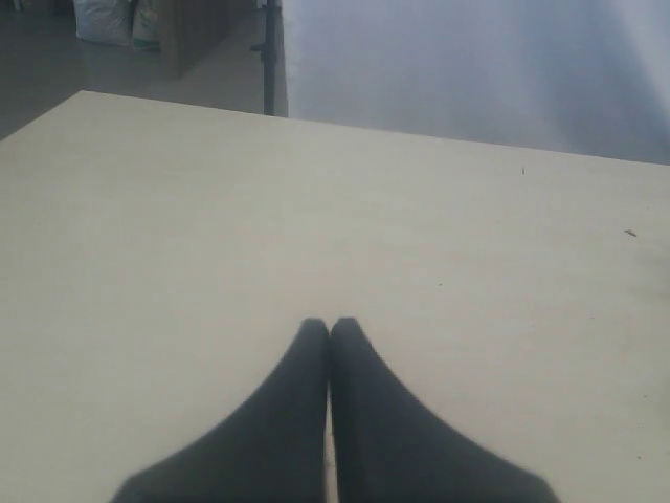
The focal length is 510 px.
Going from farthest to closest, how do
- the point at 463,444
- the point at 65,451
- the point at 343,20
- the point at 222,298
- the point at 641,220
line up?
the point at 343,20, the point at 641,220, the point at 222,298, the point at 65,451, the point at 463,444

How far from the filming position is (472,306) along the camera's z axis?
1.338 ft

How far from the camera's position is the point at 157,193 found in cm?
50.0

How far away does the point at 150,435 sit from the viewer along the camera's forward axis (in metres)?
0.289

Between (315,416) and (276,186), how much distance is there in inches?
18.57

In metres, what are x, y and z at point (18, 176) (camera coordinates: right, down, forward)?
(-0.302, -0.050, 0.500)

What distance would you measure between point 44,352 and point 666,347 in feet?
1.438

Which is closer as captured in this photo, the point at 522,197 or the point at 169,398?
the point at 169,398

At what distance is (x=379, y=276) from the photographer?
0.427 metres

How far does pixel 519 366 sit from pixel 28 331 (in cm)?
33.1

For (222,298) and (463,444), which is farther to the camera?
(222,298)

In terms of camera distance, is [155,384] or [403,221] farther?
[403,221]

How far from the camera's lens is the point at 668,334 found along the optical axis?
0.406 m

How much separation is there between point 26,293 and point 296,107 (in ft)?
2.264

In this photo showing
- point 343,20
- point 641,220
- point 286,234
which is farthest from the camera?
point 343,20

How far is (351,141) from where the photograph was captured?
649mm

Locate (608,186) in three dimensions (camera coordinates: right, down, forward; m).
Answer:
(0.329, -0.051, 0.621)

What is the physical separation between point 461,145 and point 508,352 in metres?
0.367

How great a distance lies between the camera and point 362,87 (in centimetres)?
95.8

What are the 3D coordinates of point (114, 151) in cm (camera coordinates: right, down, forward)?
(-23.7, -8.3, 56.2)

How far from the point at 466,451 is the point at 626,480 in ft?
0.986

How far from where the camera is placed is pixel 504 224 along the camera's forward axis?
0.520 meters

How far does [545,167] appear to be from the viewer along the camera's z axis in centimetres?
64.8
